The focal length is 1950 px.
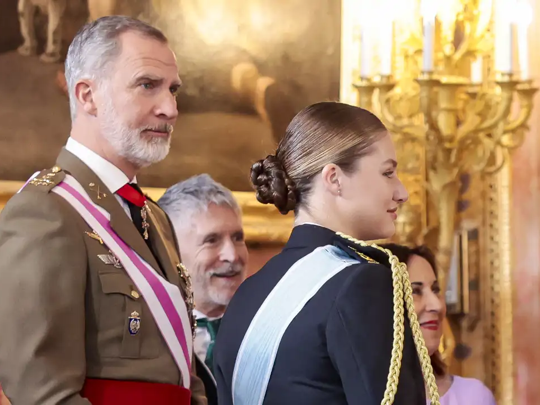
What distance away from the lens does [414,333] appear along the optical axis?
2.91 metres

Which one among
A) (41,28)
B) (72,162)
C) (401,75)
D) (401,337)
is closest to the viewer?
(401,337)

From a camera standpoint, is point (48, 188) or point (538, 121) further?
point (538, 121)

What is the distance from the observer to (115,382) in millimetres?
3191

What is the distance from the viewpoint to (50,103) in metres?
5.80

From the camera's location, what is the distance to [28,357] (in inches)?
118

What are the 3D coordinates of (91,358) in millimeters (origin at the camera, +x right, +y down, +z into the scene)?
(-293, 256, 3191)

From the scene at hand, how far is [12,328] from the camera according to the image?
3.03 m

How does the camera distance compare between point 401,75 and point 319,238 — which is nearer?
point 319,238

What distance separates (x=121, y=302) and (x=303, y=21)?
3591 millimetres

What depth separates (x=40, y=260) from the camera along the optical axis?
3.09 m

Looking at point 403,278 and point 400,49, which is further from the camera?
point 400,49

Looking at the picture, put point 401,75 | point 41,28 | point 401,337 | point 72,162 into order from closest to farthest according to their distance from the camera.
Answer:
point 401,337 → point 72,162 → point 41,28 → point 401,75

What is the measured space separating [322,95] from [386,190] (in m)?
3.63

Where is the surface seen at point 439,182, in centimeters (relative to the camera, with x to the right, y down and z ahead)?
(56, -7, 649)

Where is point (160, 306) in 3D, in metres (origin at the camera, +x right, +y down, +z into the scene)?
(-0.19, 0.18, 3.40)

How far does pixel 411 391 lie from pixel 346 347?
0.41 ft

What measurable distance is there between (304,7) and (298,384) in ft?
13.1

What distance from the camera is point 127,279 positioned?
3315 millimetres

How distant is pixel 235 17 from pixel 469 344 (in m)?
1.60

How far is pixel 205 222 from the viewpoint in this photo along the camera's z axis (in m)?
5.40

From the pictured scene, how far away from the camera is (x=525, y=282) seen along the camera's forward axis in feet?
23.8

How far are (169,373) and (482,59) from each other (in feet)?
10.7
